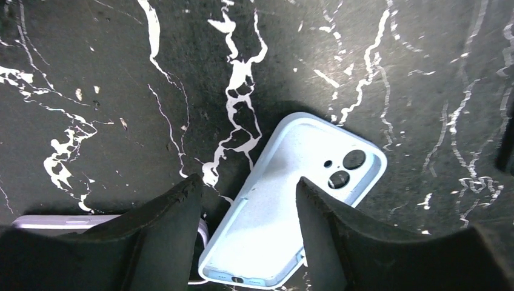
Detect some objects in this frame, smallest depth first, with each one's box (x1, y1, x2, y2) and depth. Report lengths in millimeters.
- black plastic object: [495, 106, 514, 176]; 173 mm
- light blue phone case: [198, 113, 387, 289]; 201 mm

